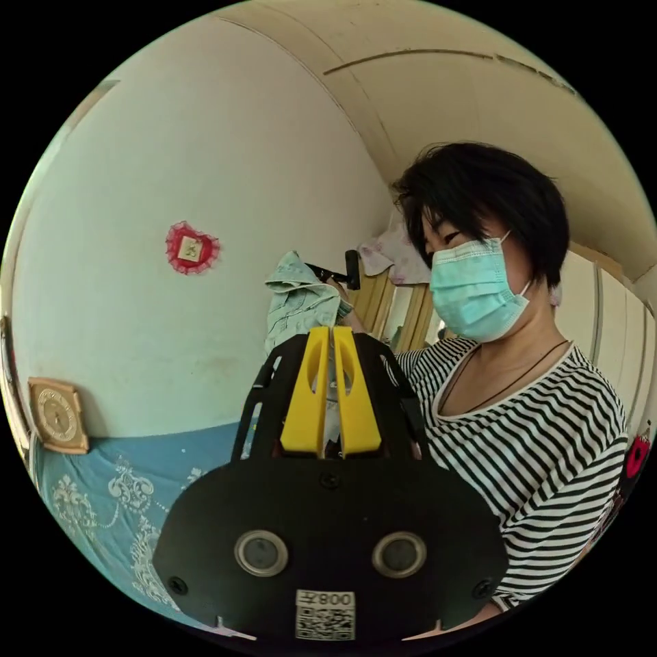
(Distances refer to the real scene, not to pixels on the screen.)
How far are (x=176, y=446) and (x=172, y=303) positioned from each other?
4.043ft

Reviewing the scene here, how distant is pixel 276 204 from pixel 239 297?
0.96 meters

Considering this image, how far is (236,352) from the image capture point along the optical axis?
5.569 ft

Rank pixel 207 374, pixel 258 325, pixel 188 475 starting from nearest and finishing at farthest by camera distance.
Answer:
pixel 188 475 → pixel 207 374 → pixel 258 325

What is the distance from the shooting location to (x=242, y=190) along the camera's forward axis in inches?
50.40

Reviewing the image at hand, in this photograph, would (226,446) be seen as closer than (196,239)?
No

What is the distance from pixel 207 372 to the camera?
147.3 centimetres

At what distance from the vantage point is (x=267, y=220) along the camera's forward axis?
1.57 metres

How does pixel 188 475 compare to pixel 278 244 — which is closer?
pixel 188 475

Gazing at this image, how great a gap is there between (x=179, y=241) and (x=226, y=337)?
903 millimetres

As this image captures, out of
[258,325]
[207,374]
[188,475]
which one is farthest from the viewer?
[258,325]

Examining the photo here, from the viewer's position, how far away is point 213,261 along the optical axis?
1.33 meters

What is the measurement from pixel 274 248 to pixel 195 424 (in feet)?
6.08

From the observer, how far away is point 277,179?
57.78 inches

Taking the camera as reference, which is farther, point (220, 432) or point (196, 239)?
point (220, 432)

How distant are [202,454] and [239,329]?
3.918 feet

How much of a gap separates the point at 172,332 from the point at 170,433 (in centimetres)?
91.9

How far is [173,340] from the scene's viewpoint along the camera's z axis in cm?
118.9

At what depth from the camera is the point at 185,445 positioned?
1256 mm

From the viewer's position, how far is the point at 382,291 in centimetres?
281.4

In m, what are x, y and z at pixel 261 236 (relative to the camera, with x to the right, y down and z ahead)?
(-0.636, -0.907, 1.586)

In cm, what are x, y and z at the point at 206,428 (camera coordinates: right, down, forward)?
(-121.8, 92.1, 152.5)

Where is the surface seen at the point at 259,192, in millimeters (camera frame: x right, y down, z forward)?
(-642, -1285, 1400)
